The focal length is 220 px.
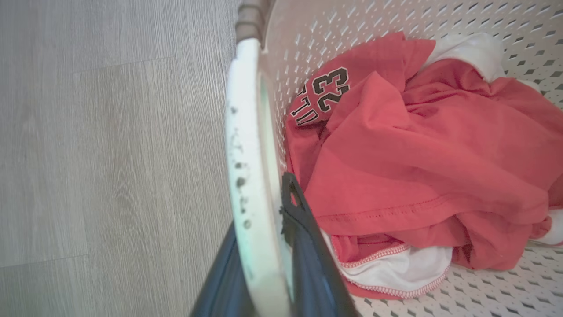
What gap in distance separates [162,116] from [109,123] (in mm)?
92

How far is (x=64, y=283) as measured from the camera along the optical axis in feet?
1.087

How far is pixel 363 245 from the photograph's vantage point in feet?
0.514

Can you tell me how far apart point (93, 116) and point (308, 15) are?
0.418 m

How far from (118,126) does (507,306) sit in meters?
0.515

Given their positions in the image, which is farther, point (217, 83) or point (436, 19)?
point (217, 83)

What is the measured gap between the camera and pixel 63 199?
34.3 centimetres

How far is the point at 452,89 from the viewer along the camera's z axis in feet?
0.575

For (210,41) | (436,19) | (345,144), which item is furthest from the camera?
(210,41)

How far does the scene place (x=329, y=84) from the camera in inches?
6.85

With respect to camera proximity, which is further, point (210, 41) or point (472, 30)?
point (210, 41)

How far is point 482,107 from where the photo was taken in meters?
0.160

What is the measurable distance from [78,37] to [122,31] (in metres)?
0.087

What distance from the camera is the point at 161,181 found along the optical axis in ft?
1.159

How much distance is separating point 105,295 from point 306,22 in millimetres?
482

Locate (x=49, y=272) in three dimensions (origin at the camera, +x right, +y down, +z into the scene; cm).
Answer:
(-38.2, 20.3, 33.0)

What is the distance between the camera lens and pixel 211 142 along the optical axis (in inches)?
14.43

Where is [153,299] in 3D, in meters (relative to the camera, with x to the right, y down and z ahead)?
(-0.204, 0.239, 0.334)

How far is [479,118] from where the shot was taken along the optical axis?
0.508 ft

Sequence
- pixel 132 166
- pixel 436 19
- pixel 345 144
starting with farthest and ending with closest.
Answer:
pixel 132 166 > pixel 436 19 > pixel 345 144

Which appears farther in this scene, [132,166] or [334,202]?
[132,166]

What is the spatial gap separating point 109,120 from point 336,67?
0.391 meters

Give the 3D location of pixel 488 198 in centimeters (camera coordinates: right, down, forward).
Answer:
(13.5, 3.1, 13.3)
